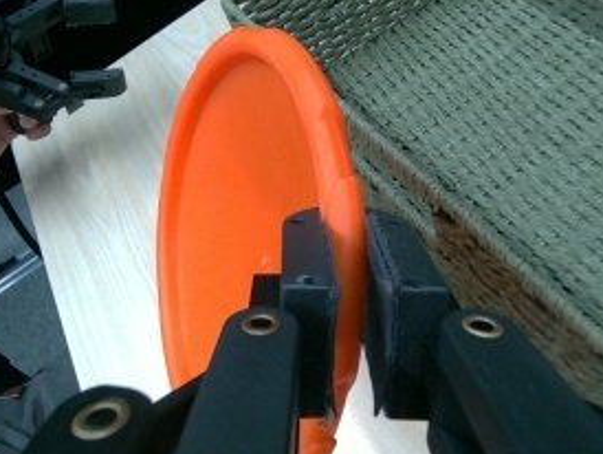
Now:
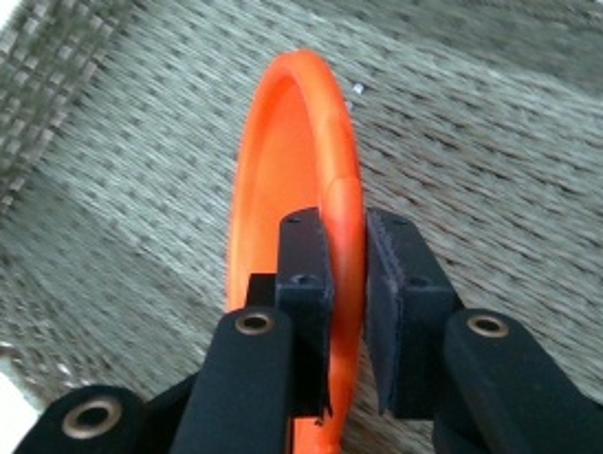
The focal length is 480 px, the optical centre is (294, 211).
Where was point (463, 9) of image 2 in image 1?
out of view
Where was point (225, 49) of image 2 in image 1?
[512, 41]
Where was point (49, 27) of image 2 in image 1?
out of view
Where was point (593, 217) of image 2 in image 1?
out of view
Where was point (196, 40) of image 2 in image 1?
[488, 28]
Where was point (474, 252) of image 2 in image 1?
out of view
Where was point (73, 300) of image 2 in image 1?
hidden
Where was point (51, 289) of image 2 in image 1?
hidden
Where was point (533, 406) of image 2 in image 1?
on the gripper
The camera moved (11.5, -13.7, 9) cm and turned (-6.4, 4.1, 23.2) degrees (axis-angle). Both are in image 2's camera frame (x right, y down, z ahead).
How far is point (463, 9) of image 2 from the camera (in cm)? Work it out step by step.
In image 1: out of view, so can't triangulate
Depth by eye ≈ 23.0 cm
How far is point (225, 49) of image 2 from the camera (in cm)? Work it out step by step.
In image 1: (512, 41)
Lens distortion: small
With the camera's turn undone = (512, 41) rotated by (6.4, -4.1, -23.2) degrees = (387, -85)
Shift in x = 387 - 225 = 162 px
Pixels from centre = 387 - 294 = 93 px
Depth = (focal length × move right - pixels from centre × move ahead) / shift = (480 × 11.5 - 93 × 9) / 162 = (5520 - 837) / 162 = 4683 / 162 = 28.9 cm
